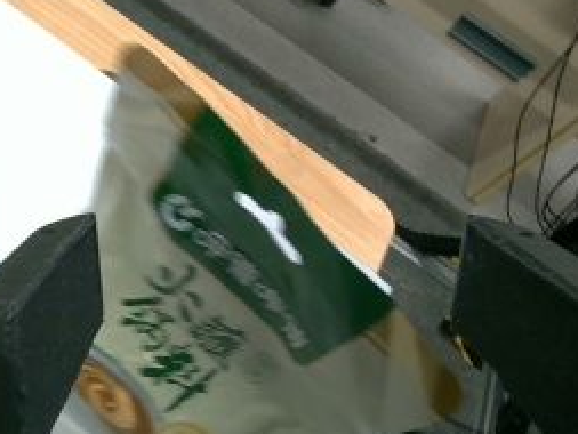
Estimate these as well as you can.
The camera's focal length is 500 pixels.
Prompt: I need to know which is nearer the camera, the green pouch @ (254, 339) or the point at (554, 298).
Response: The point at (554, 298)

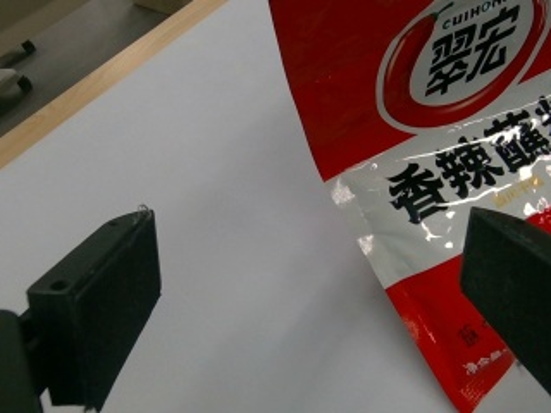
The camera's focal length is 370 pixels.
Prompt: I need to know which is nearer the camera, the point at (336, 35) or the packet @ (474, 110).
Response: The point at (336, 35)

